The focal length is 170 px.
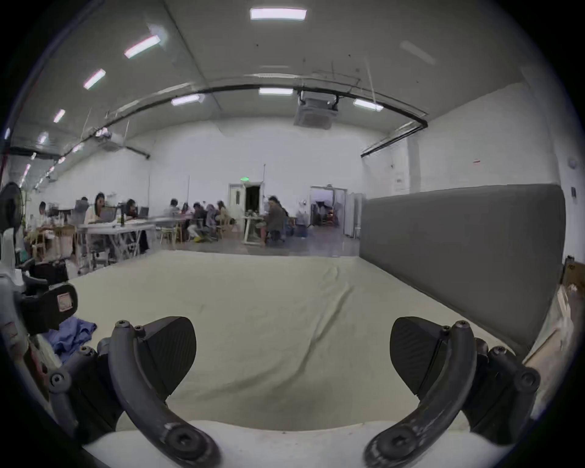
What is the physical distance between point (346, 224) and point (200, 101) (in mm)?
7388

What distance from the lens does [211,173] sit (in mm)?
6748

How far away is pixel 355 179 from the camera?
7.41m

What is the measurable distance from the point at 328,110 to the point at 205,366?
451.7cm

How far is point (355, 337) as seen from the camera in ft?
1.46

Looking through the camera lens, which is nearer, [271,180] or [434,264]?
[434,264]

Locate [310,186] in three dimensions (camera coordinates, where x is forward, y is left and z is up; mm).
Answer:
(7276, -772, 2083)

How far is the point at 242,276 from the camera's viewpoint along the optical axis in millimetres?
946

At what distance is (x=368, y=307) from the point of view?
0.62 m

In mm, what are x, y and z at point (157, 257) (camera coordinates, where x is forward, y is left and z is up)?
(1129, 1109, -194)

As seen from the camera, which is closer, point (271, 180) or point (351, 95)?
point (351, 95)

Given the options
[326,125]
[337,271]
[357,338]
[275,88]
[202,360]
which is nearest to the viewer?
[202,360]

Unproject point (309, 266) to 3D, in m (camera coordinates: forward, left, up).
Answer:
(1.200, -0.121, -0.225)

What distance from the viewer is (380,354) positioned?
35.7cm

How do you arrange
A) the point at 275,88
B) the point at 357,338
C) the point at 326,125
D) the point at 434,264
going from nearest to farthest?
1. the point at 357,338
2. the point at 434,264
3. the point at 275,88
4. the point at 326,125

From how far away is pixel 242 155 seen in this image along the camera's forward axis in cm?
680.2

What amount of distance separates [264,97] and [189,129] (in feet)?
12.98

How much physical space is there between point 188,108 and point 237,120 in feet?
7.56

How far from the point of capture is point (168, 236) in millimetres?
4568

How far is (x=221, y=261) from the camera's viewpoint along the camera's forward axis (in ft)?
4.01

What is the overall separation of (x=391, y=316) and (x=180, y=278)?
1031 millimetres

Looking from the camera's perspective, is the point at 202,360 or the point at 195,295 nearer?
the point at 202,360

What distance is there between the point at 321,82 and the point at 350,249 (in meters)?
5.27
